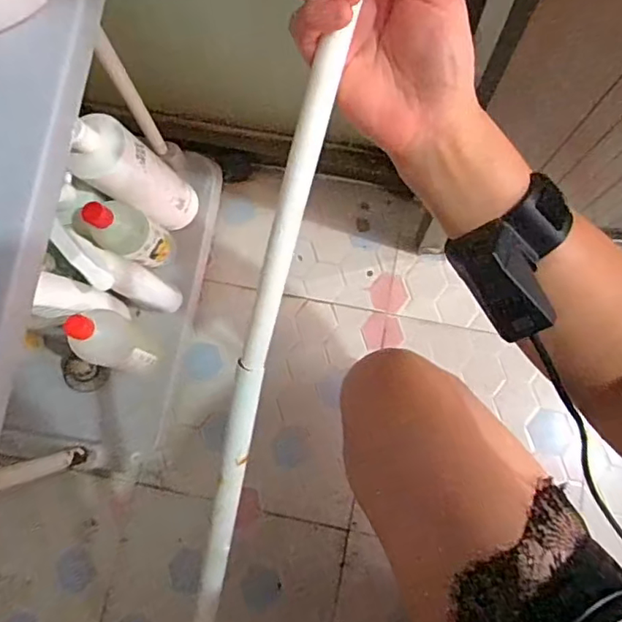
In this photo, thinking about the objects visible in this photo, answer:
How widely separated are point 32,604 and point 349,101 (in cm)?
79.8

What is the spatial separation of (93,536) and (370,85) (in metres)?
0.730

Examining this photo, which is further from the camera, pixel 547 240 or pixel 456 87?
pixel 547 240

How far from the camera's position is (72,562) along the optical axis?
78.8 centimetres

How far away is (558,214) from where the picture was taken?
31.0cm

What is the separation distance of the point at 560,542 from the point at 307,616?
1.287ft

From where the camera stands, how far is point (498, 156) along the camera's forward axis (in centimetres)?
30.7

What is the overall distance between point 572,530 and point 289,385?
1.328 feet

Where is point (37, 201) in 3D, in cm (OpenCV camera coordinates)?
(-15.9, -6.5, 32.6)

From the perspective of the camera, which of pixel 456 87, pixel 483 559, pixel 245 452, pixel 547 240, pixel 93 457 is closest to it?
pixel 456 87

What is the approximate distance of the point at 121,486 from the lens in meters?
0.784

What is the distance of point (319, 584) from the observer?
767mm

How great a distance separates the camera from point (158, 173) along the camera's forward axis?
65.7cm

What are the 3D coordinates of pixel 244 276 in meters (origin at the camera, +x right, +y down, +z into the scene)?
(-0.098, -0.053, 0.826)

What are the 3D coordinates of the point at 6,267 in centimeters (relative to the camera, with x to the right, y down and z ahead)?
(-16.8, -2.5, 31.3)

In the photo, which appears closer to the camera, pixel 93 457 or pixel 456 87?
pixel 456 87

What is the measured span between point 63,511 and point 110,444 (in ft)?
0.454

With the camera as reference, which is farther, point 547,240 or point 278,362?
point 278,362

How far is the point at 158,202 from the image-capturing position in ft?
2.269

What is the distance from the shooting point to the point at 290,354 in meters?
0.802

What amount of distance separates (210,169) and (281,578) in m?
0.569

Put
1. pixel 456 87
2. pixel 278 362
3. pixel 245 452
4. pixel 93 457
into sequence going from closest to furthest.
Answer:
pixel 456 87 < pixel 245 452 < pixel 93 457 < pixel 278 362

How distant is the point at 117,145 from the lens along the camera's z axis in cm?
57.8
